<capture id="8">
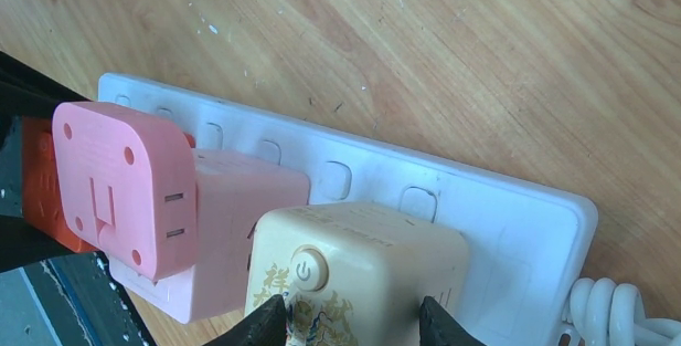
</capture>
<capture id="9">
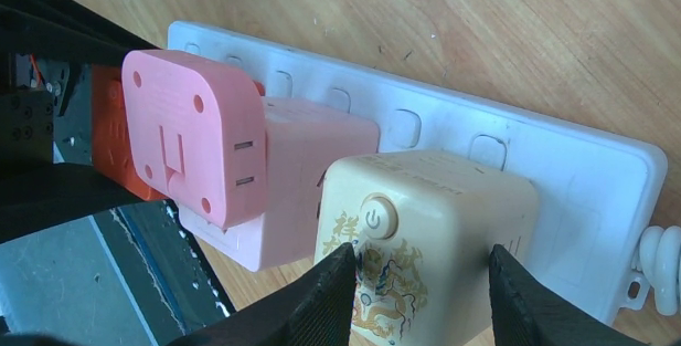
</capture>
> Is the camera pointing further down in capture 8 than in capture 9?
no
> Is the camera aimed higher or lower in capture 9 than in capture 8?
lower
